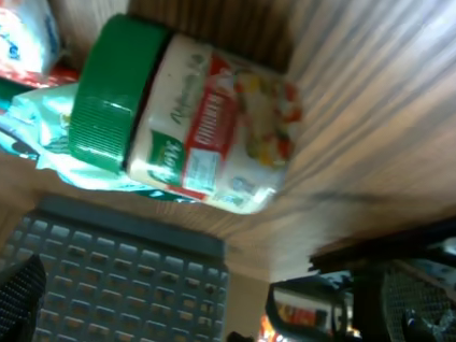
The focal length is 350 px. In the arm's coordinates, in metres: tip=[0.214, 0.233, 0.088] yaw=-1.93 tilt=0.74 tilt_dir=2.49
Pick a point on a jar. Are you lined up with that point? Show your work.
Jar: at (184, 122)
Spot straight below the gripper: (277, 13)
Gap right in the image ≈ -0.024 m
Gap up in the image ≈ -0.011 m
Image right, in the arm's axes = (cos(yaw), sin(yaw)) = (cos(-1.93), sin(-1.93)) = (-0.352, -0.936)
Image up, in the arm's axes = (-sin(yaw), cos(yaw)) = (0.936, -0.352)
Move = gap right * image right + gap up * image up = -0.024 * (-0.352, -0.936) + (-0.011) * (0.936, -0.352) = (-0.002, 0.026) m
New position = tip + move = (0.214, 0.233) + (-0.002, 0.026) = (0.212, 0.259) m
Distance to move = sqrt((-0.002)^2 + 0.026^2) = 0.026 m
Lined up (within 0.02 m)? 0.026 >= 0.02, so no
